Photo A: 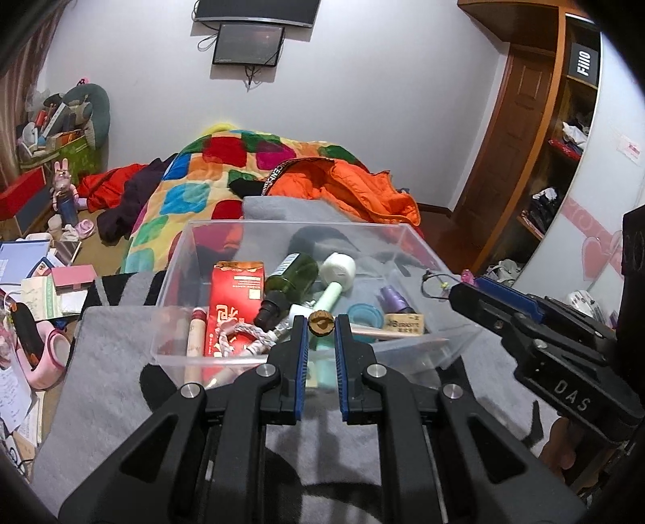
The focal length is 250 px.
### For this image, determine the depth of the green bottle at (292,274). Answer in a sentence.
From the look of it, the green bottle at (292,274) is 23.5 cm from the camera.

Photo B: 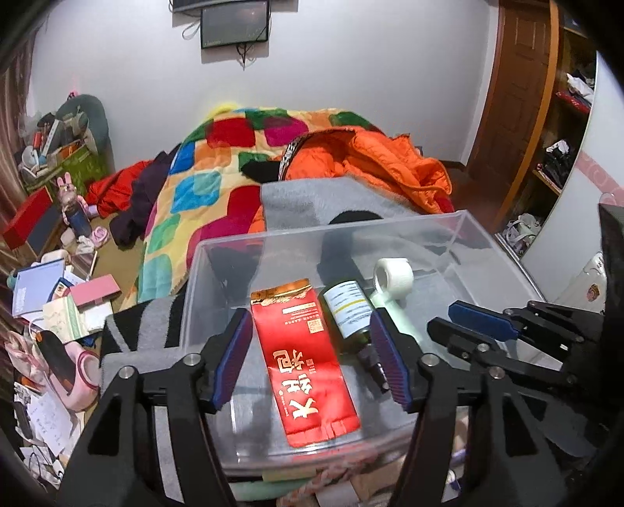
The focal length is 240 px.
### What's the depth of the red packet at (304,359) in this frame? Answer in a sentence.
The red packet at (304,359) lies at roughly 17.0 cm from the camera.

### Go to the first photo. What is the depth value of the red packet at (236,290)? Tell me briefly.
The red packet at (236,290) sits 23.0 cm from the camera.

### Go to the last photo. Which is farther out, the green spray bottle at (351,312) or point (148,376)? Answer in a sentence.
Of the green spray bottle at (351,312) and point (148,376), the more remote from the camera is the green spray bottle at (351,312).

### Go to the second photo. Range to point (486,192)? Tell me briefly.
The depth of point (486,192) is 175.9 cm.

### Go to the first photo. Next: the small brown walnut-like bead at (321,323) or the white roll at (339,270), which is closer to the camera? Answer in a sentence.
The nearer to the camera, of the small brown walnut-like bead at (321,323) and the white roll at (339,270), is the small brown walnut-like bead.

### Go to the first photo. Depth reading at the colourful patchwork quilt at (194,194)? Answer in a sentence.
The camera depth at the colourful patchwork quilt at (194,194) is 57.6 cm.

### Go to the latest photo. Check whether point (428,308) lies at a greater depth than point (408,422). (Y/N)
Y

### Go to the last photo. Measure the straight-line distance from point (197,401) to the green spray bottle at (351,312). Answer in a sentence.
The segment joining point (197,401) and the green spray bottle at (351,312) has a length of 13.0 cm.

